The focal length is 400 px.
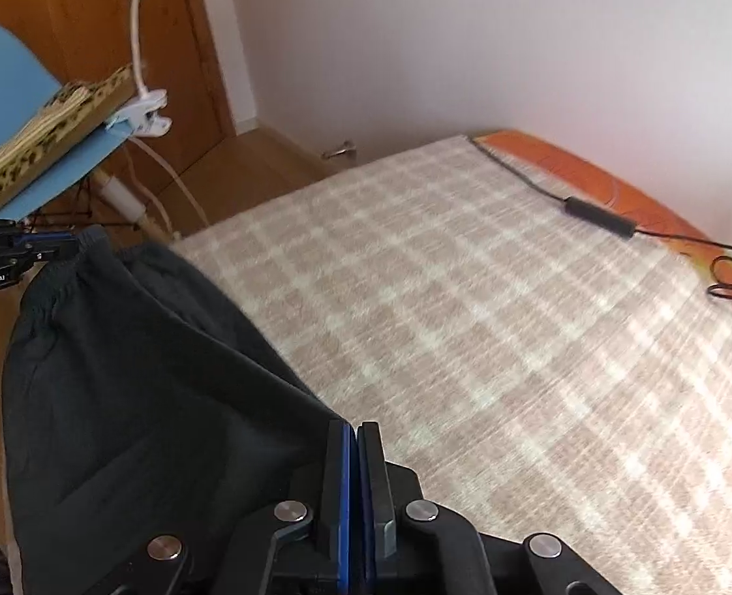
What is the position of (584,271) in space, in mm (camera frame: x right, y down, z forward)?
(159, -20, 259)

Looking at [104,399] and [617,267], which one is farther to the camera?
[617,267]

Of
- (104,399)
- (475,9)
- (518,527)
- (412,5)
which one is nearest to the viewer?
(518,527)

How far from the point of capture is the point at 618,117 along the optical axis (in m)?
0.31

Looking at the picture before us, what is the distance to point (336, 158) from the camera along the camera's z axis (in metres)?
0.90

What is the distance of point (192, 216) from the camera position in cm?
97.8

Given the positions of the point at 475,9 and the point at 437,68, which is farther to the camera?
the point at 437,68

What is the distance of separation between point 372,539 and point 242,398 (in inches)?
4.99

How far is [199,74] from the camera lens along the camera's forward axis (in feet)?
3.71

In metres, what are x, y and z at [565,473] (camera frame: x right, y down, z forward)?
(0.099, 0.084, 0.165)

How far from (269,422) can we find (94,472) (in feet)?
0.34

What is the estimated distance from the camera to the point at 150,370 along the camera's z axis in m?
0.20

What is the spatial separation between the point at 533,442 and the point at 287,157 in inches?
42.66

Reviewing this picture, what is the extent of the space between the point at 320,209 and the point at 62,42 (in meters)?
1.09

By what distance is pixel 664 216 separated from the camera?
0.30 meters

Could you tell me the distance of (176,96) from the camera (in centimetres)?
111.3

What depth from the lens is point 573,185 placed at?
1.111 feet

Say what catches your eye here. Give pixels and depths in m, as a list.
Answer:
- adapter (598, 214): 0.295 m
- pants (133, 395): 0.187 m
